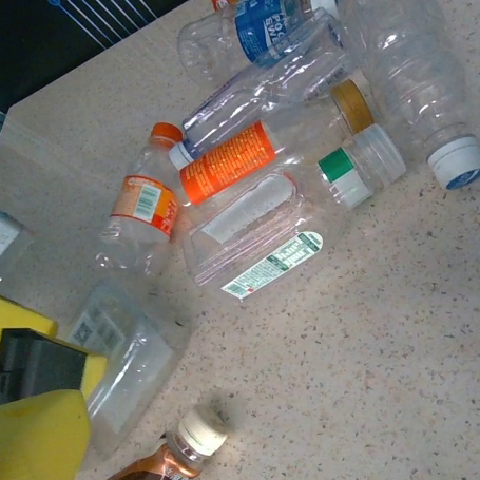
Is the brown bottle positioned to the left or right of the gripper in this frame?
Easy: left.
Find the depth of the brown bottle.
Maybe 27 centimetres.
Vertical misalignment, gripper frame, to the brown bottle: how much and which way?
The brown bottle is 17 centimetres down.
